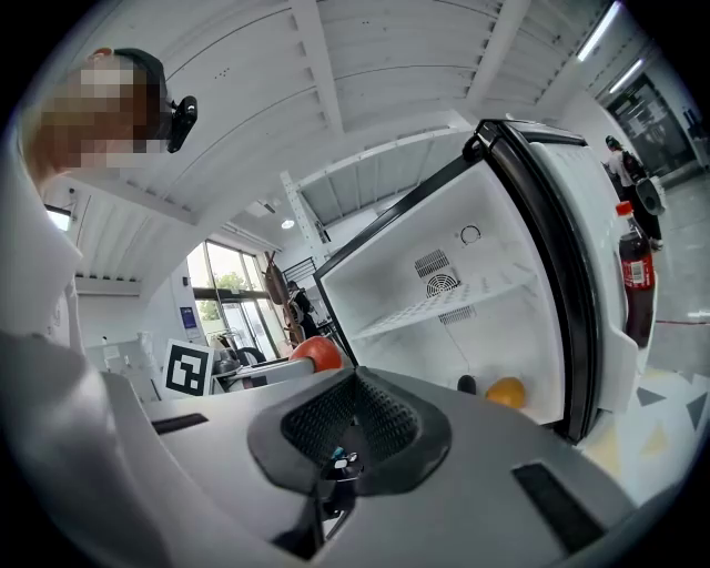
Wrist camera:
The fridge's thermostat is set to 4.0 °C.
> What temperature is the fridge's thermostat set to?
The fridge's thermostat is set to 4.0 °C.
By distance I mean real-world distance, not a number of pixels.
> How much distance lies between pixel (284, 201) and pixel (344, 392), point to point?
roughly 554.8cm
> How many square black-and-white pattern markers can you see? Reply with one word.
One
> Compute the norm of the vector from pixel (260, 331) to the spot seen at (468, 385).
roughly 564.9cm
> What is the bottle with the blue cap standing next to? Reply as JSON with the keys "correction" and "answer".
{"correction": "The bottle's cap is red, not blue.", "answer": "It is against the white inner side of the fridge door."}
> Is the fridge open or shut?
The fridge is open.
